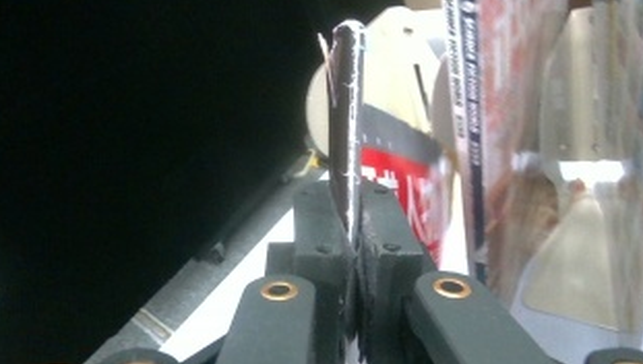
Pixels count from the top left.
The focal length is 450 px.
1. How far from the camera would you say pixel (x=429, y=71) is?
16 in
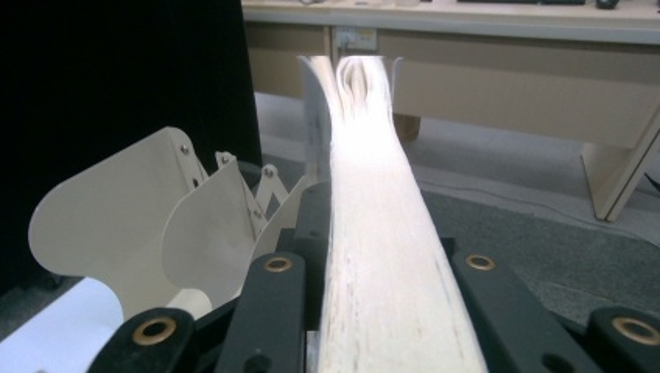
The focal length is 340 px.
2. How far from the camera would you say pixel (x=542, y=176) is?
65 in
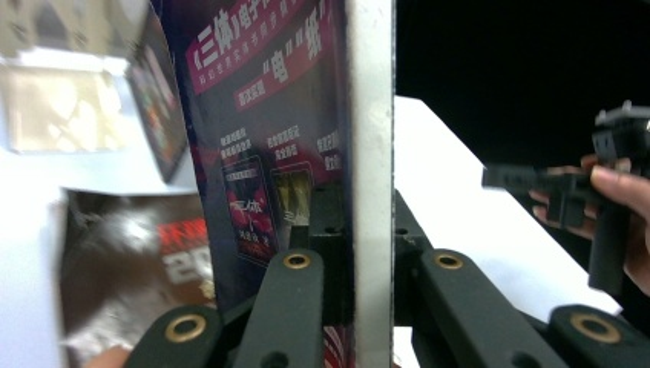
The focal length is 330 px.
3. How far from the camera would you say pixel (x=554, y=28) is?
42 in
